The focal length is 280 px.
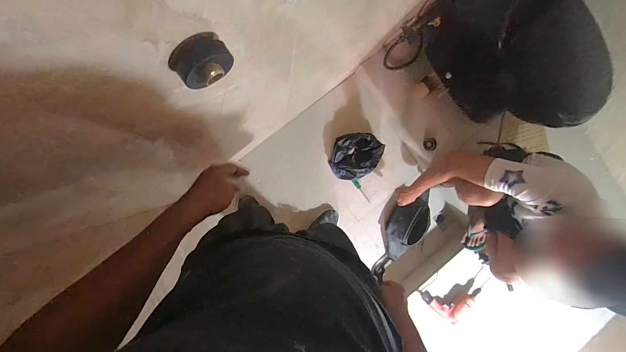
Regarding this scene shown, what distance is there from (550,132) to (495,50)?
98.3cm

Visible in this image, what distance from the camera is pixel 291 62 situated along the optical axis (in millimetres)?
581

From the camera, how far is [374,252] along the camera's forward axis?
1445 mm

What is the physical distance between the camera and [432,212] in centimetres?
153.7

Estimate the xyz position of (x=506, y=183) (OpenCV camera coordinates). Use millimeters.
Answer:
(590, 24, 857)

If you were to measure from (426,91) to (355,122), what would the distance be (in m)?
0.353

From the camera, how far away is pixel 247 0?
0.290m

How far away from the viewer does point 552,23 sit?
39.10 inches

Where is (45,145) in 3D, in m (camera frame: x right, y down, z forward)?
(-0.258, -0.030, 0.271)

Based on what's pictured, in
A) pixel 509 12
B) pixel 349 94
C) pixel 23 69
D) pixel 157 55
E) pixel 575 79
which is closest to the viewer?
pixel 23 69

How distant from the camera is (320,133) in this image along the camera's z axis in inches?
54.24

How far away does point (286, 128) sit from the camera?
1341 mm

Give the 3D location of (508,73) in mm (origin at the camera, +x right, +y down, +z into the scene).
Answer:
(793, -417, 1141)

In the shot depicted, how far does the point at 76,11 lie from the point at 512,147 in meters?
1.370

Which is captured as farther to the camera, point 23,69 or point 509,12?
point 509,12

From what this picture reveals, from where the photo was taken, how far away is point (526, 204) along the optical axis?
2.801 ft

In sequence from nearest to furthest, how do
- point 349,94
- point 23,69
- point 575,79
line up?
1. point 23,69
2. point 575,79
3. point 349,94

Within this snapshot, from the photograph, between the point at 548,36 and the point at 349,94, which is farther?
the point at 349,94

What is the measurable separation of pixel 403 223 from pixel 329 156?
49.7 centimetres

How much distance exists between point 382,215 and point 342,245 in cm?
68.9

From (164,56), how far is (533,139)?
63.76 inches

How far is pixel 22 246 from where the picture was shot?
442 millimetres

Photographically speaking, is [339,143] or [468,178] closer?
[468,178]
